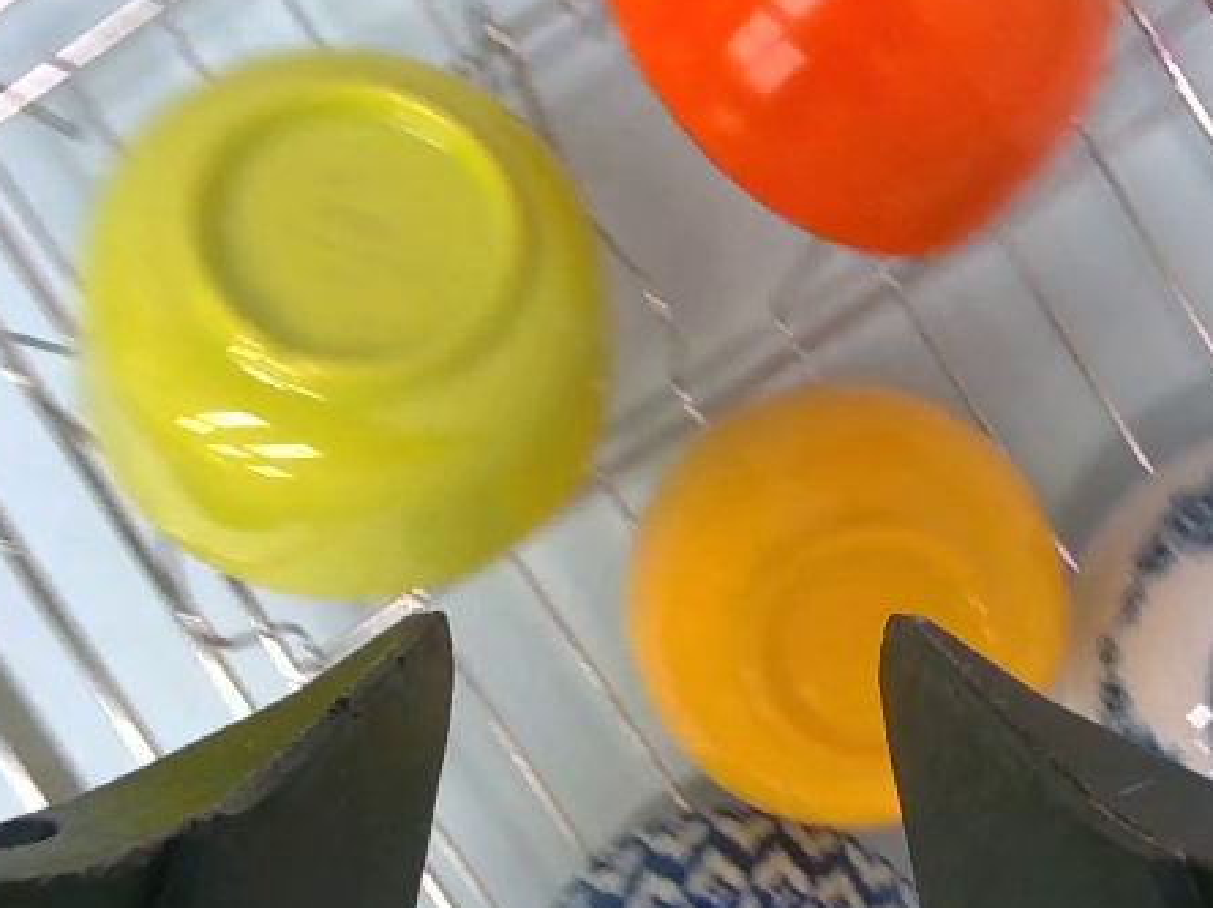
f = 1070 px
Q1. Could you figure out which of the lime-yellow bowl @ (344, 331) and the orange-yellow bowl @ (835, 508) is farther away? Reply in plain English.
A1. Looks like the orange-yellow bowl.

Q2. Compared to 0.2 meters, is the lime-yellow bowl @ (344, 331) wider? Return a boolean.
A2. False

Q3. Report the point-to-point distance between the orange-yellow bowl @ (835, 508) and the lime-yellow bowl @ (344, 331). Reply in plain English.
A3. ~0.109 meters

